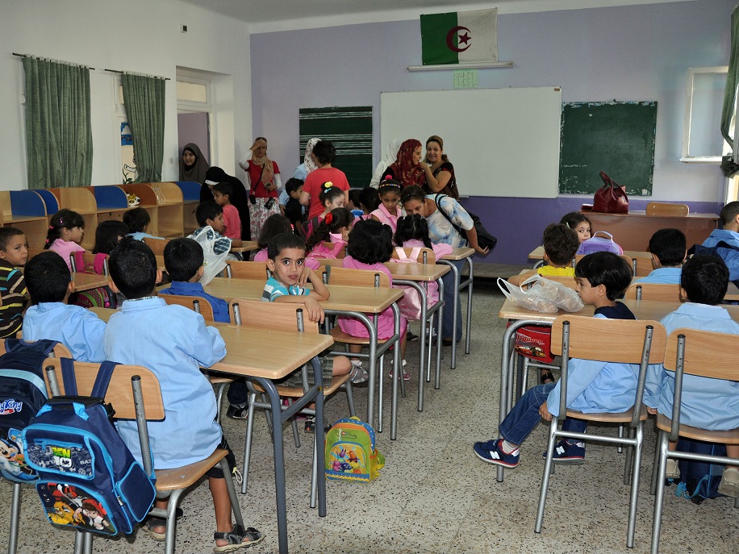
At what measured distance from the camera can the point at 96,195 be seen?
6368 mm

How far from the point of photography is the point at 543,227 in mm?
7635

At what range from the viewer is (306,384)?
2381 mm

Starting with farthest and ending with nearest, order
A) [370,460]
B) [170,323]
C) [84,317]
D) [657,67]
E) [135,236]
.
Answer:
[657,67] → [135,236] → [370,460] → [84,317] → [170,323]

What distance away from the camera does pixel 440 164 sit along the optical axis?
234 inches

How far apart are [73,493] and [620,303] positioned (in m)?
1.93

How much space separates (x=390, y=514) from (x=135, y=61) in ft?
19.5

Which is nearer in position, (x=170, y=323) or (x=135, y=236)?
(x=170, y=323)

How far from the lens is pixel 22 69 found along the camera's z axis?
5.68 m

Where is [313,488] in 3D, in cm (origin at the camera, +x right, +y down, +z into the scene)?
(-22, 83, 255)

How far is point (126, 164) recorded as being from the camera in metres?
6.89

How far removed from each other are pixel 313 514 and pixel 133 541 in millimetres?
656

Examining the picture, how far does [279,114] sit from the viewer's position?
28.8ft

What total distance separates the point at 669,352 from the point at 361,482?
4.43ft

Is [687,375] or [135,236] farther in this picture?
[135,236]

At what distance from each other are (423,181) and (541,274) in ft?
9.09

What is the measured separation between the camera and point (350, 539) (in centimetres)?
233

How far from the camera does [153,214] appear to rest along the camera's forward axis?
6825 mm

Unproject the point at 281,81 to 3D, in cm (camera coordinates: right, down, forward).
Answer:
(-118, -263, 869)

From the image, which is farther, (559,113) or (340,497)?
(559,113)

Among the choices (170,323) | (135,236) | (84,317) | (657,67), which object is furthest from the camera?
(657,67)

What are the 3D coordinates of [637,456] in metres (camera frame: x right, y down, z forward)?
(0.92, 0.61, 2.23)

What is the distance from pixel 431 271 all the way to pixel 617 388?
1550 mm
